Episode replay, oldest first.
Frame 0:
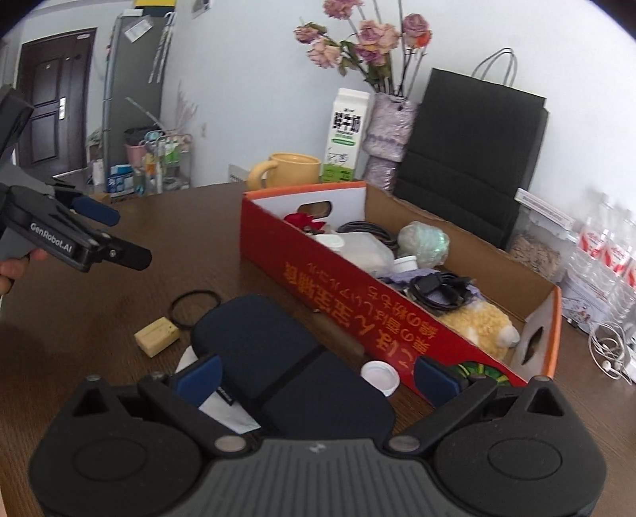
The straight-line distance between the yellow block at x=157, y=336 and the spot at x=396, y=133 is 57.5 cm.
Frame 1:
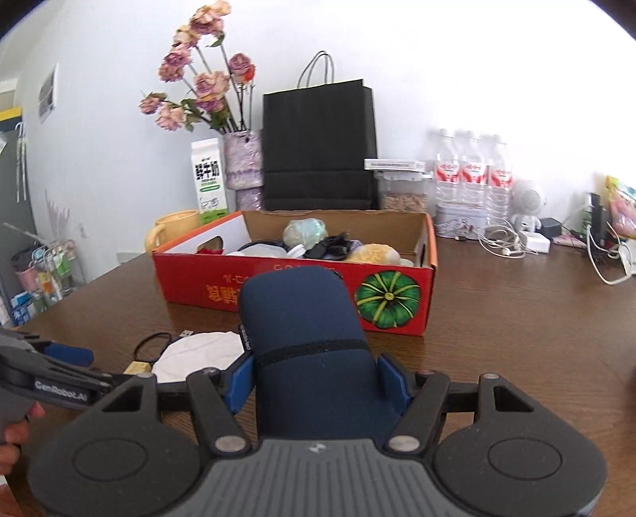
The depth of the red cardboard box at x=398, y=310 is 25.6 cm.
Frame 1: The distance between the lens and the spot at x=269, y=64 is 61.7 cm.
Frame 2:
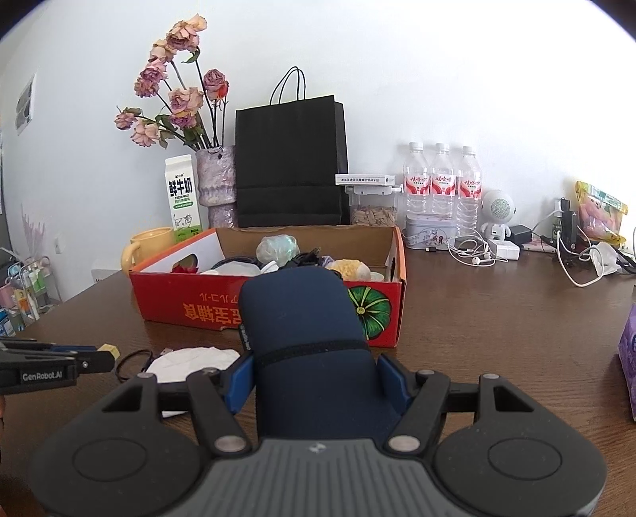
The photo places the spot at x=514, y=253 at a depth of 49.5 cm.
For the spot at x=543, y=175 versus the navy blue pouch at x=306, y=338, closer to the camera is the navy blue pouch at x=306, y=338.
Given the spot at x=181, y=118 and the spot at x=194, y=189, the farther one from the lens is the spot at x=194, y=189.
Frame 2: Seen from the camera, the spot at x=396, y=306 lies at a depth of 25.8 cm.
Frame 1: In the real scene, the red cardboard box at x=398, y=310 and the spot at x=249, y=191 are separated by 56.0 cm, point to point.
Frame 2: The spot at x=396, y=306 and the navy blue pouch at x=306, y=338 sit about 15.1 cm from each other.
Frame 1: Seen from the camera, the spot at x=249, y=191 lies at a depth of 69.1 cm.
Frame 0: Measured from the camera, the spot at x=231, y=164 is 128.8 cm away.
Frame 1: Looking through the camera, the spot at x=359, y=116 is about 51.8 cm away.
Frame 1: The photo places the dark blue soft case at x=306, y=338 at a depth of 12.9 cm.
